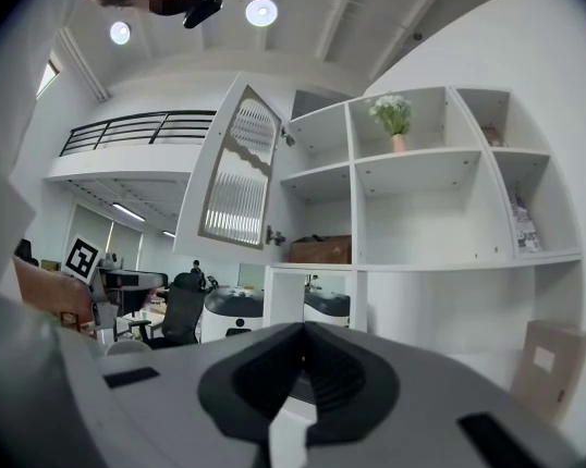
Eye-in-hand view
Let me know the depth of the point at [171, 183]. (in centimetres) approx. 245.2 cm
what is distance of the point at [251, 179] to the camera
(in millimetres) approx. 487 mm
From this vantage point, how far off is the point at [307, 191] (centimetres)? approx. 65.4 cm
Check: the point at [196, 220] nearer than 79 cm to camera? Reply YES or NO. YES
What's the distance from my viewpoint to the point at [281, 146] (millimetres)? approx. 618 mm
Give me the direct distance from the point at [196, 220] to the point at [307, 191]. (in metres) approx. 0.439 m
